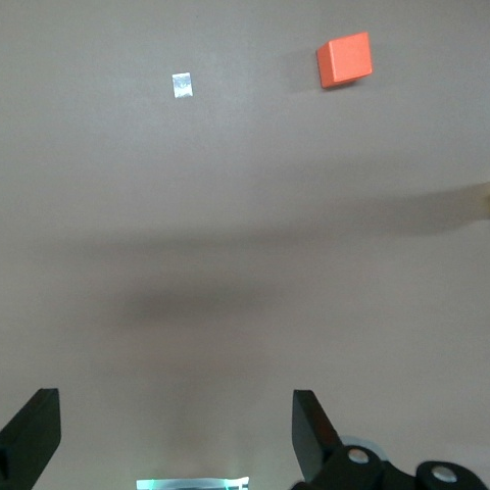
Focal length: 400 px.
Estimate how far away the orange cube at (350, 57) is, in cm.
46.9
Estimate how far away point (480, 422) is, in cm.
67.1
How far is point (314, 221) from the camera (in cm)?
57.8
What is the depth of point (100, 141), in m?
0.54
